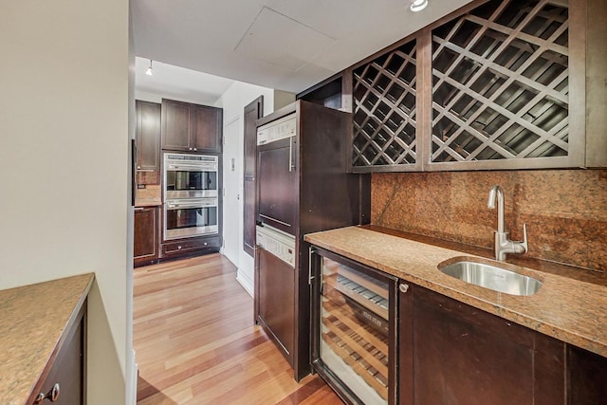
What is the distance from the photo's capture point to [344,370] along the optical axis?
1545 mm

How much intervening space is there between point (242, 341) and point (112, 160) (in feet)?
5.63

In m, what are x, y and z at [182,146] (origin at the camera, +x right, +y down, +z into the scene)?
(-1.98, -0.92, 4.10)

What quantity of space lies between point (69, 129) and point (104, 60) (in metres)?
0.35

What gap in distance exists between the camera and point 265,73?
2113 millimetres

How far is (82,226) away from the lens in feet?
3.72

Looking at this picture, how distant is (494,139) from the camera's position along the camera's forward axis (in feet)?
3.98

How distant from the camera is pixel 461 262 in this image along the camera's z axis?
135 cm

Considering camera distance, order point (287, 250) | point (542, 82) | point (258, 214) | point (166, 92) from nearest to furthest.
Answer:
point (542, 82) → point (287, 250) → point (258, 214) → point (166, 92)

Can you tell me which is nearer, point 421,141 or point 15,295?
point 15,295

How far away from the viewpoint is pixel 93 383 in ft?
3.85

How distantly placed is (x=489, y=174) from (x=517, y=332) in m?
0.98

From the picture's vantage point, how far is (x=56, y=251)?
1.08 metres

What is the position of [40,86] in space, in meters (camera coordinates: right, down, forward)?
(-1.09, -0.48, 1.04)

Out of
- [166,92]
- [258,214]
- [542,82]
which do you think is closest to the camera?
[542,82]

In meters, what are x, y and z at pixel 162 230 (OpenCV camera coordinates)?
(-2.23, 0.43, 3.96)

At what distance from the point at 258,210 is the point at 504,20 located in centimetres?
199

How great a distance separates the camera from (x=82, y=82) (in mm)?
1113

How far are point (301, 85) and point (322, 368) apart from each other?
7.66 feet

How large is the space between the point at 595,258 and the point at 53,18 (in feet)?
8.53

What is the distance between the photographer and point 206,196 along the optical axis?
4.34m

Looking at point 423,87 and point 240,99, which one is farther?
point 240,99

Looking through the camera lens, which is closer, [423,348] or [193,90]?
[423,348]
